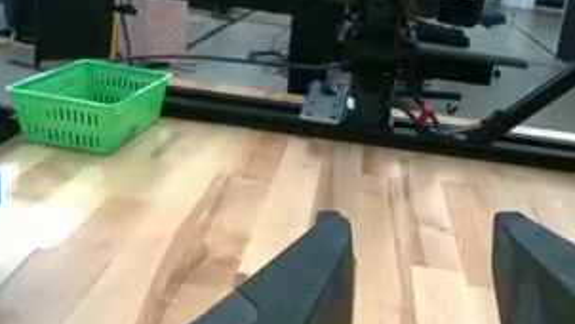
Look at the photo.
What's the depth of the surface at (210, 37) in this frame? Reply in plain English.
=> The surface at (210, 37) is at a depth of 375.0cm.
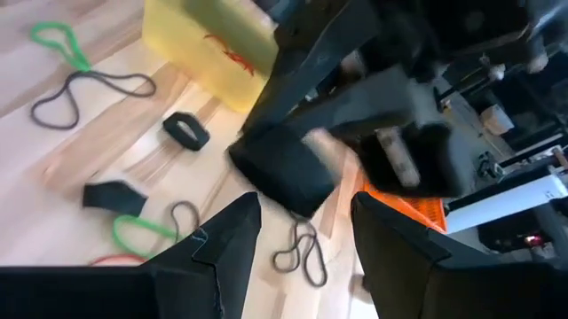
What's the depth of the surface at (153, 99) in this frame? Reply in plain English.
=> The surface at (153, 99) is at a depth of 32.9cm.
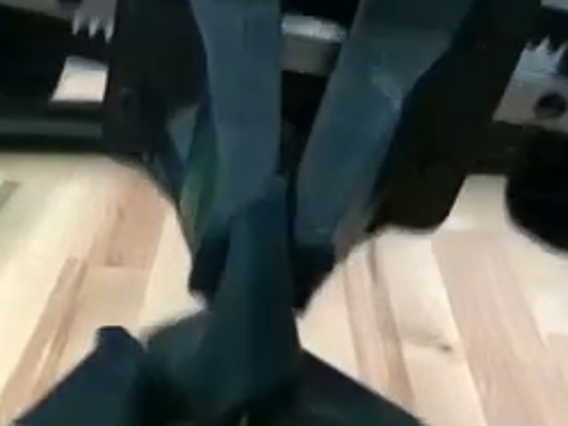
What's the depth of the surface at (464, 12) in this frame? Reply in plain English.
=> The surface at (464, 12) is at a depth of 13.4cm.
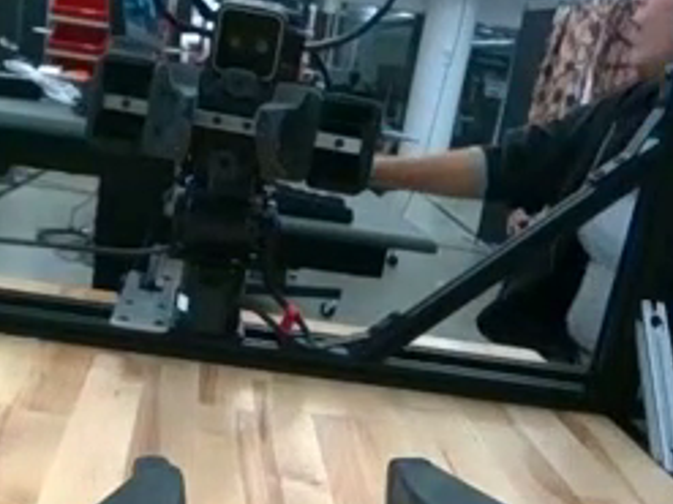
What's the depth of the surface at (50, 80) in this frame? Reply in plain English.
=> The surface at (50, 80) is at a depth of 132.1cm.
